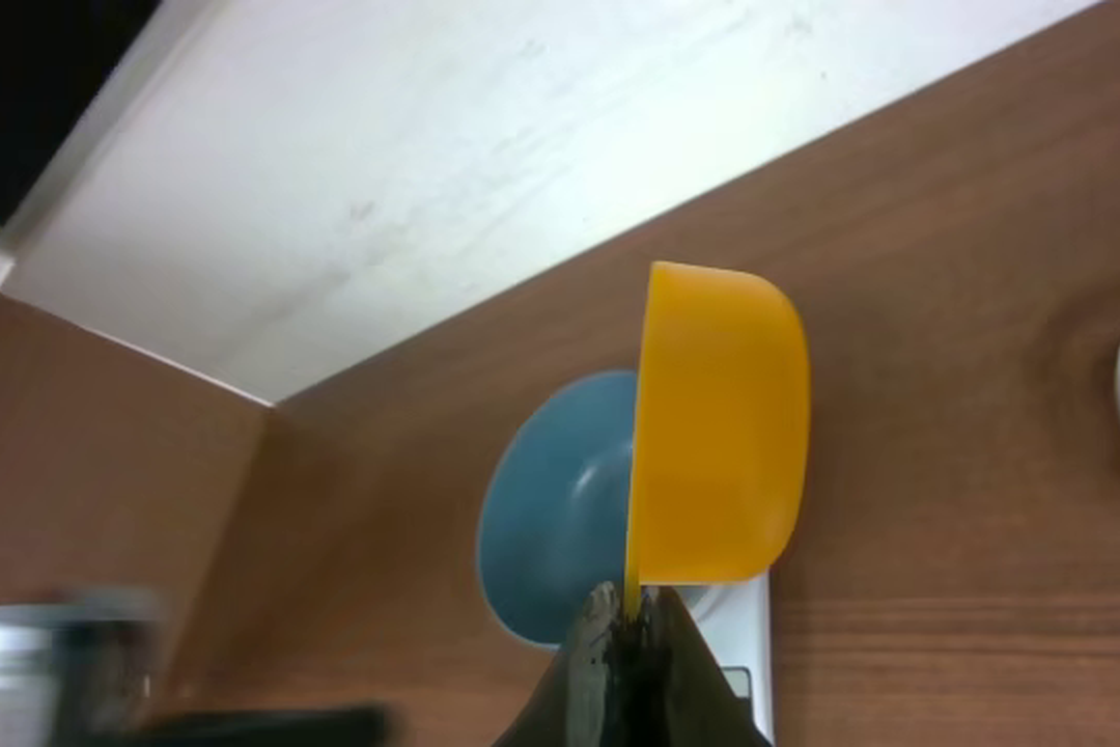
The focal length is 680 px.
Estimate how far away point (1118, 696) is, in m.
0.286
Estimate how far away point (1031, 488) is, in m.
0.344
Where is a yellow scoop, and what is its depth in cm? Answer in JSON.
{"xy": [724, 530], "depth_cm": 9.2}
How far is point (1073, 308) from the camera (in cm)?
37.5
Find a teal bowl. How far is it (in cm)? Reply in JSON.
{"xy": [558, 490], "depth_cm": 47.1}
